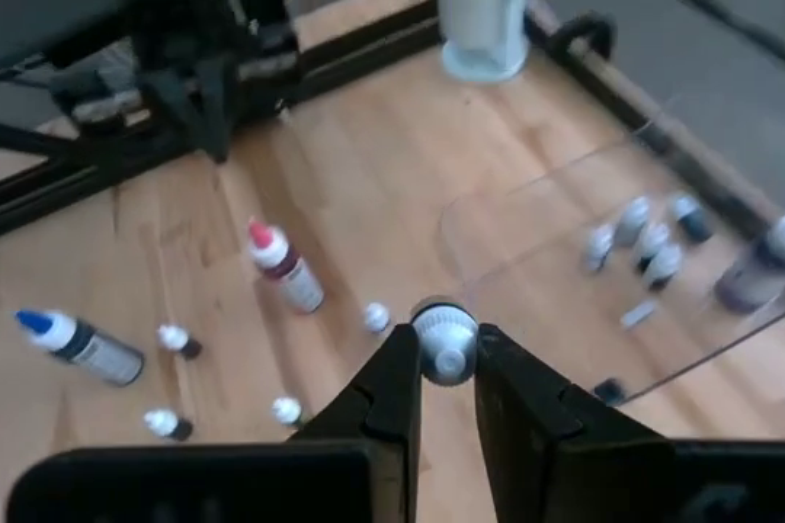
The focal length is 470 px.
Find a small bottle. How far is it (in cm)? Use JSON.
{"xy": [82, 346], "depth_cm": 36.7}
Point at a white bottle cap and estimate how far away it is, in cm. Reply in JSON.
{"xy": [172, 334], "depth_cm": 40.0}
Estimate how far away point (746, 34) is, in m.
1.740
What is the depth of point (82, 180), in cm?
55.9
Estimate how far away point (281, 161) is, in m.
0.540
